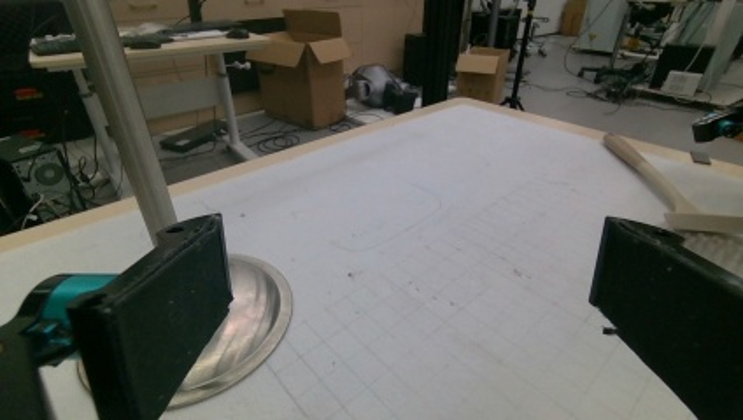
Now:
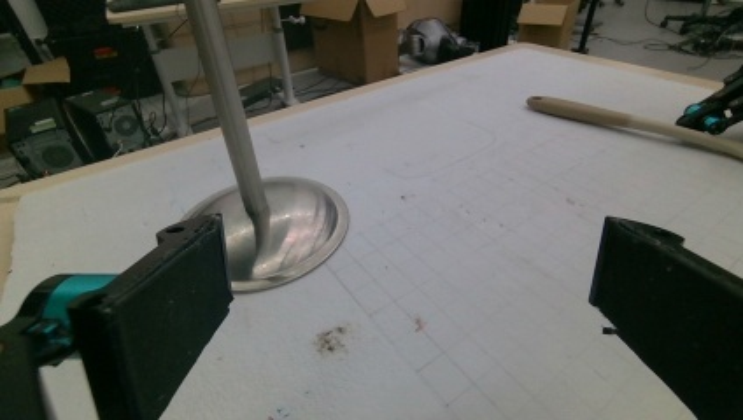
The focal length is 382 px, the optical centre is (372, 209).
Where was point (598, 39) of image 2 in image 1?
[527, 86]
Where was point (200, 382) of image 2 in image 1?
out of view
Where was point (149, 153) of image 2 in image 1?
[67, 224]
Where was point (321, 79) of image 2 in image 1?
[268, 122]
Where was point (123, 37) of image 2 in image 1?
[50, 79]
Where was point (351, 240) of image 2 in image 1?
[295, 330]
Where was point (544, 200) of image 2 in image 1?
[492, 272]
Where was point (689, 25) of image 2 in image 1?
[601, 76]
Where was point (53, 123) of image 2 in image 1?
out of view
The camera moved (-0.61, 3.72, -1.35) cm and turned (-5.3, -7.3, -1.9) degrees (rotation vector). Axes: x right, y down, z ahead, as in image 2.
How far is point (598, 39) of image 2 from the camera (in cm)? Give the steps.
In image 1: (527, 86)
Lens distortion: small
Corrected for the turn = (527, 86) rotated by (5.3, 7.3, 1.9) degrees = (599, 43)
Parallax in y = 43 − 39 = 4 px, too small to triangulate
Depth ≈ 318.0 cm
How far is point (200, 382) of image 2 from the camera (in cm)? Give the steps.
In image 1: out of view, so can't triangulate
Depth ≈ 21.8 cm
